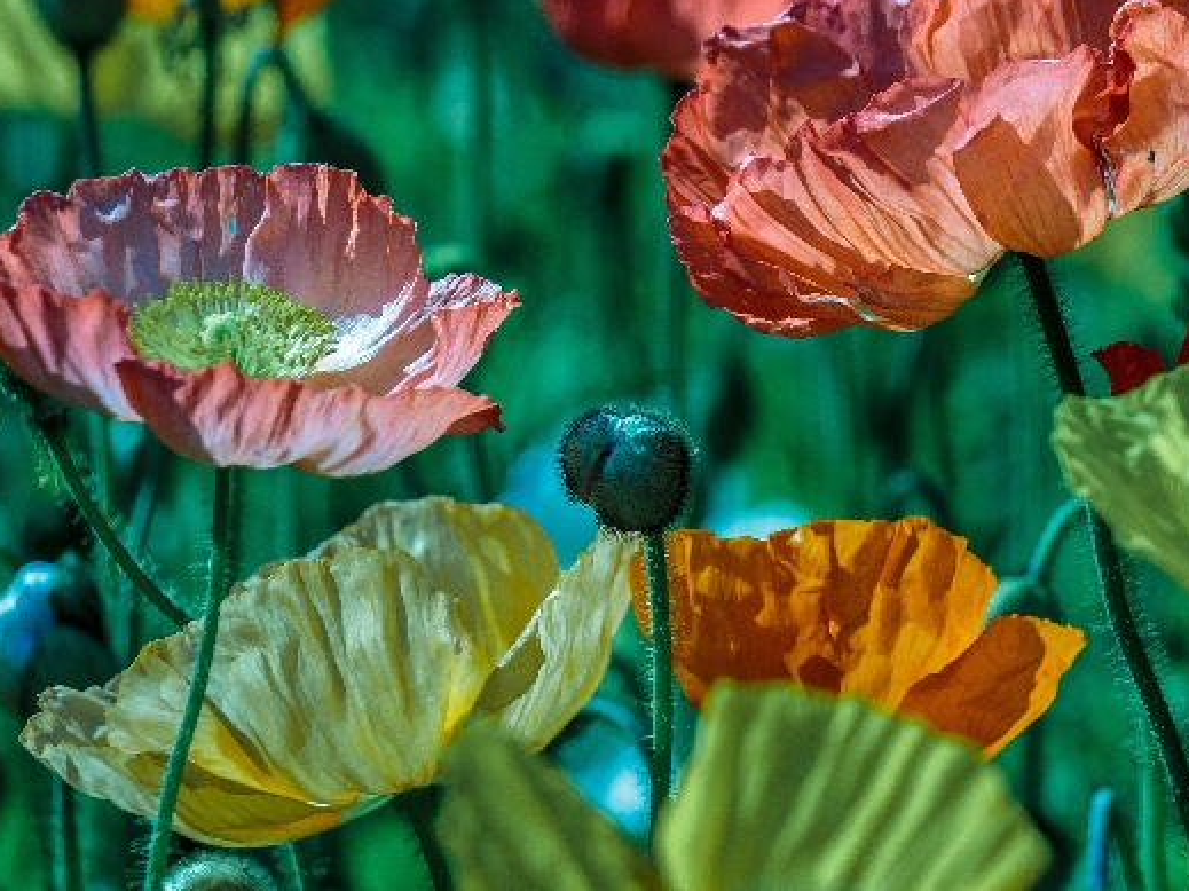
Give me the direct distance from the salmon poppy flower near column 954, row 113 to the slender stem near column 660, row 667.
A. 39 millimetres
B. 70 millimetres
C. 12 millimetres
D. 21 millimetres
B
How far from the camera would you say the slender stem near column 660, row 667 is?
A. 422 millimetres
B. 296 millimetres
A
